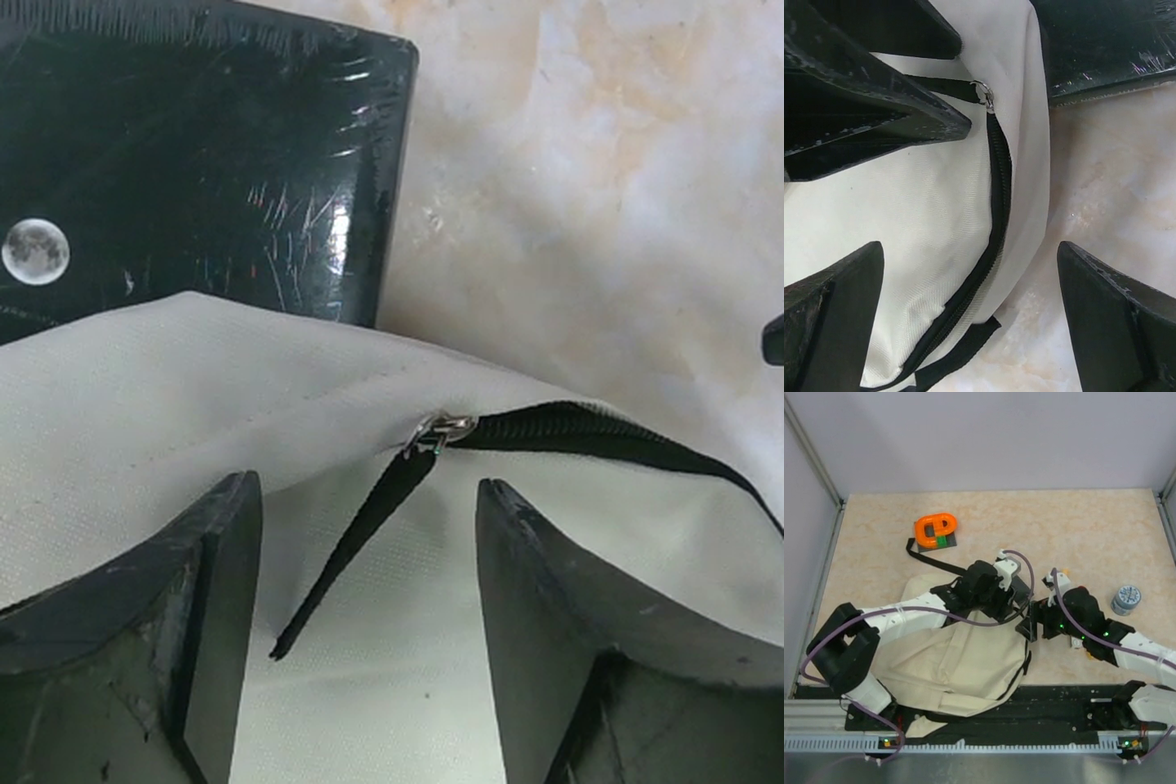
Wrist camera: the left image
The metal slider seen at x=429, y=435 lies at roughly 144 mm from the camera.
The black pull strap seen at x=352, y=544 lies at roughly 150 mm from the camera.
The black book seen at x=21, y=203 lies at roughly 164 mm from the camera.
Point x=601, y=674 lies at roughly 67 mm from the camera.
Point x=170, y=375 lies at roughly 148 mm from the camera.
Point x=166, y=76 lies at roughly 170 mm from the camera.
